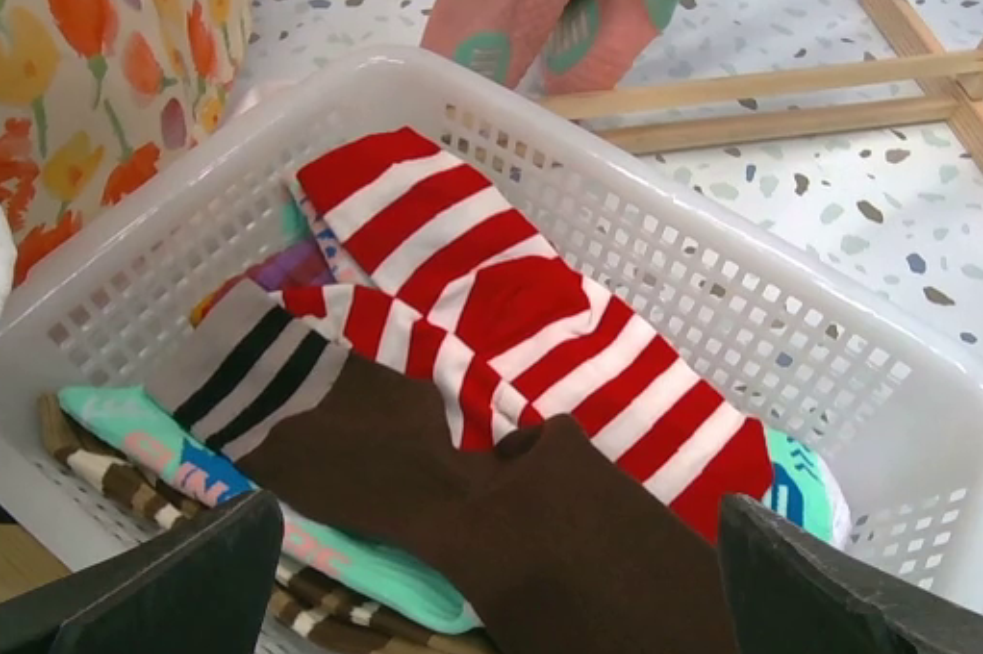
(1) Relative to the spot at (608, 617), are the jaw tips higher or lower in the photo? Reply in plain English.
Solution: The jaw tips are higher in the photo.
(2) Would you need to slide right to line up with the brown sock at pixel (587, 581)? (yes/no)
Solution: Yes
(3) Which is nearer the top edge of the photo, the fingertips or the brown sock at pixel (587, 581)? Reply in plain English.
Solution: The fingertips are nearer the top of the photo than the brown sock at pixel (587, 581).
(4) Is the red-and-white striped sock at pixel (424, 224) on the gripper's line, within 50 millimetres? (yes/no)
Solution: No
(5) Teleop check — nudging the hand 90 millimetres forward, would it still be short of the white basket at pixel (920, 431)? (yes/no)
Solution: Yes
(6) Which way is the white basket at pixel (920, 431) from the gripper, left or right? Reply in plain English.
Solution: Easy: right.
